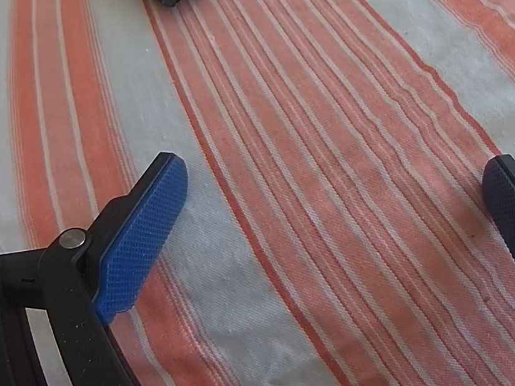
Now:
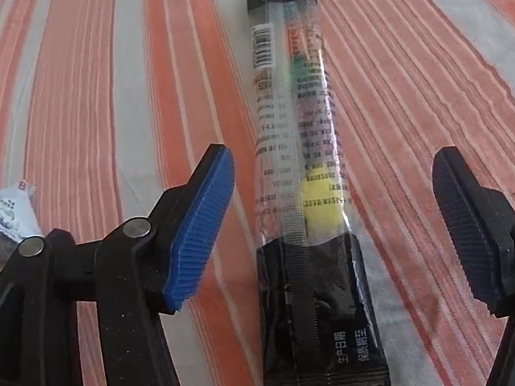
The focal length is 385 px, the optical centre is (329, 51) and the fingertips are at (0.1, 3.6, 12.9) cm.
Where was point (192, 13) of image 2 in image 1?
[60, 7]
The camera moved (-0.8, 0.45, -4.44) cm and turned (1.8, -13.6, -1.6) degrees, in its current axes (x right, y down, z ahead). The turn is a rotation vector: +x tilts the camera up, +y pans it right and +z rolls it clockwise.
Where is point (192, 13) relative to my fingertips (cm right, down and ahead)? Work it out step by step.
Same point in image 1: (60, 7)
Lens distortion: too large to triangulate
Depth ≈ 23.5 cm
Right of the camera ≈ -8.8 cm
Down from the camera ≈ -2.5 cm
From the fingertips = (right, down, depth) − fingertips = (-8.8, -2.5, 23.5) − (0.1, 3.6, 12.9) = (-8.9, -6.1, 10.6) cm
Between the fingers? no
